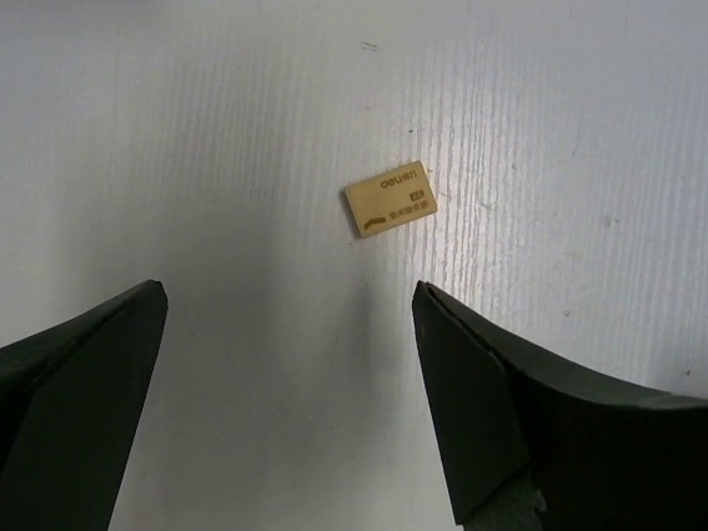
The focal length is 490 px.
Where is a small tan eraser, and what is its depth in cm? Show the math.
Position in the image: (392, 199)
Endpoints: (352, 213), (428, 185)
Span in pixels = sqrt((428 - 352)^2 + (213 - 185)^2) = 81 px
Real span ≈ 3.2 cm
Depth = focal length * real span / span in pixels = 490 * 3.2 / 81 = 19.4 cm
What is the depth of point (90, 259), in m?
0.22
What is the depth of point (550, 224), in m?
0.20
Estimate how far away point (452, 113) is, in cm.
20.3
